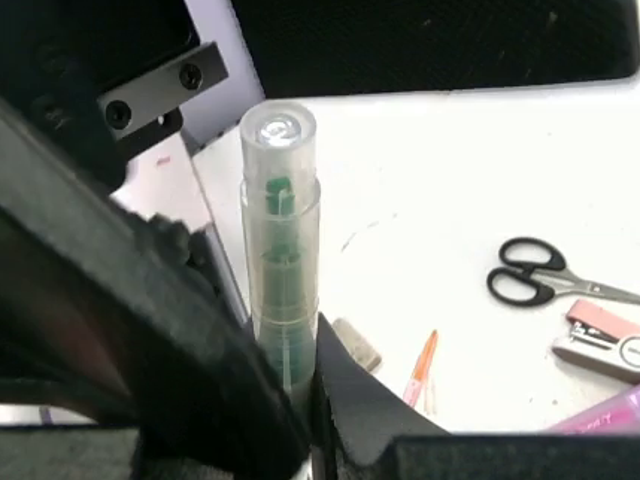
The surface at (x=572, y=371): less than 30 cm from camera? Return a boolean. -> False
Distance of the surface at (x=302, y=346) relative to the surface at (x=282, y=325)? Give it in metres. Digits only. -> 0.006
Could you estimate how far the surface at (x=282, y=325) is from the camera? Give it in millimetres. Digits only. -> 100
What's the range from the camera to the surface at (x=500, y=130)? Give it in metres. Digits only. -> 0.552
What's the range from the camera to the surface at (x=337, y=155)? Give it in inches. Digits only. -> 24.8
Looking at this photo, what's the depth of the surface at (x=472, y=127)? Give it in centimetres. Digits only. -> 56.7
